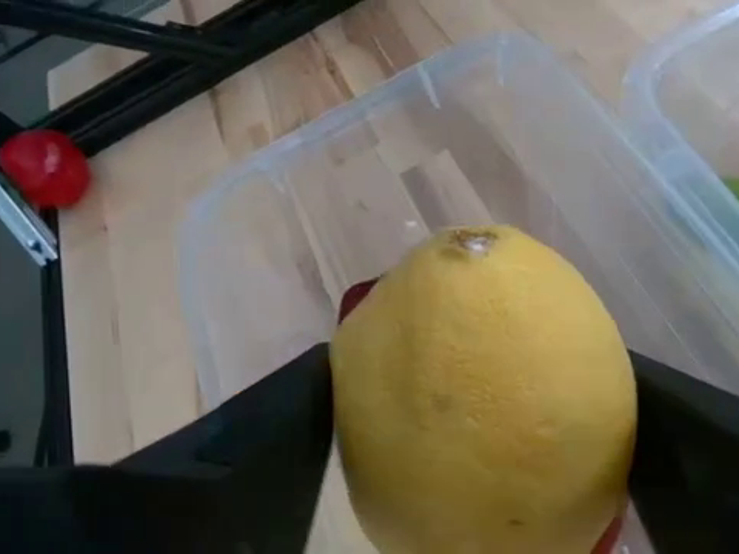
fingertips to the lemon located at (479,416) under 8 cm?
yes
